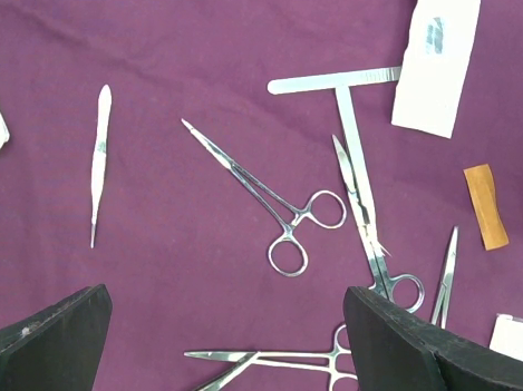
Prompt: Is the orange strip sitting left or right of the fingertips?
Response: right

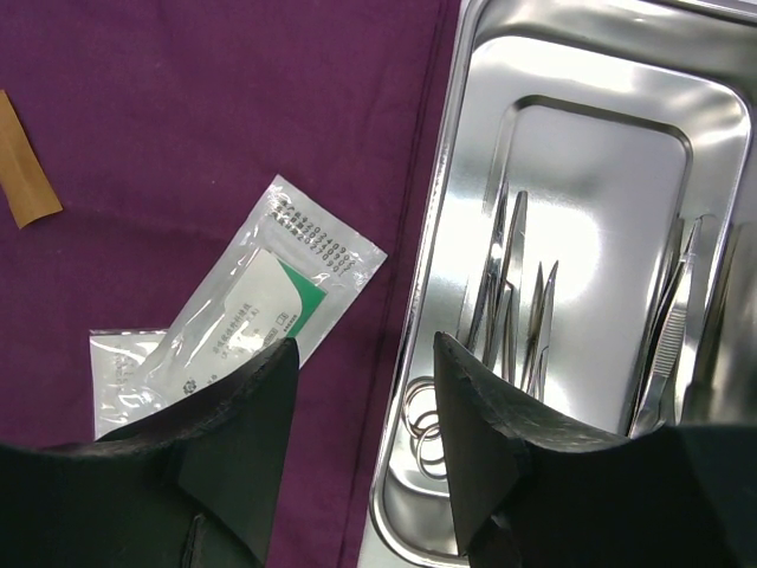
Prompt: Is the white packet seen at column 292, row 269 sitting left or right of the fingertips?
Response: left

